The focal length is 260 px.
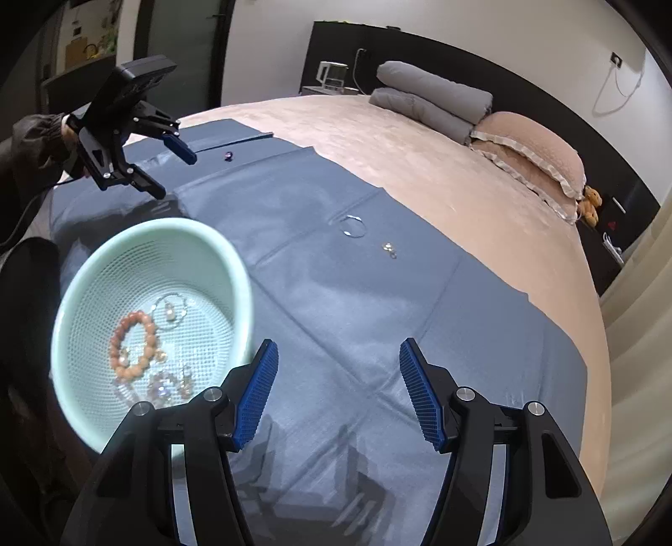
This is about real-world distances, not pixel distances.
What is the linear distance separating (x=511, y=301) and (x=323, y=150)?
19.91 inches

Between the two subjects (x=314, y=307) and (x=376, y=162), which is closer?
(x=314, y=307)

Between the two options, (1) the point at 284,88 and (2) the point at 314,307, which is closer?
(2) the point at 314,307

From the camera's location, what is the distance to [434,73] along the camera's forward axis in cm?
120.4

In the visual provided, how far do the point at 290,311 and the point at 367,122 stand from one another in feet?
2.85

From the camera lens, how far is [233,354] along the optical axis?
0.14 meters

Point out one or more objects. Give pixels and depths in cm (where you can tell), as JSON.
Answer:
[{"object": "small stud", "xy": [227, 155], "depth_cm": 44.5}, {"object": "orange bead bracelet", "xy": [129, 348]}, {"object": "small silver charm", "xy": [389, 249], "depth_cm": 36.6}, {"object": "blue cloth", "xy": [336, 303], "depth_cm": 29.0}, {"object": "mint green mesh basket", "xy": [235, 261]}, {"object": "thin silver hoop", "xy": [354, 225]}]

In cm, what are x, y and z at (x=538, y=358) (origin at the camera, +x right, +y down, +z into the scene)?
(29.9, 11.7, 28.0)

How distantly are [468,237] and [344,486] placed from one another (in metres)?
0.45

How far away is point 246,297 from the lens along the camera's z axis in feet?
0.55

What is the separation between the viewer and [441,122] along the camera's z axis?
1059 mm

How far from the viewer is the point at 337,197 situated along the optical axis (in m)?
0.42

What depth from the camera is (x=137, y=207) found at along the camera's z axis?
319 mm

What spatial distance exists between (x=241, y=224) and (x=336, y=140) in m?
0.43

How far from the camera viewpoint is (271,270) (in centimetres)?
30.0

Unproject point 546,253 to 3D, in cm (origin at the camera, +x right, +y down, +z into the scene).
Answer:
(57.4, -7.0, 52.5)

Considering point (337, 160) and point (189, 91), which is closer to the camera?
point (337, 160)

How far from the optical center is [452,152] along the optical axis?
870 mm
